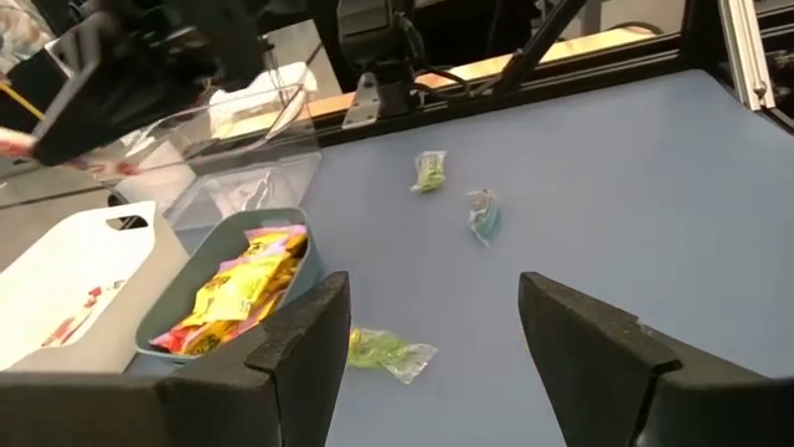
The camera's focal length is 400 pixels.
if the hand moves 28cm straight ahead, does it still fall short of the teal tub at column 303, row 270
no

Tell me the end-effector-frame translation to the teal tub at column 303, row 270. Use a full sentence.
Using the gripper's own axes, the move from the fingertips to the teal tub at column 303, row 270 is 9.3cm to the left, 9.5cm down and 21.1cm forward.

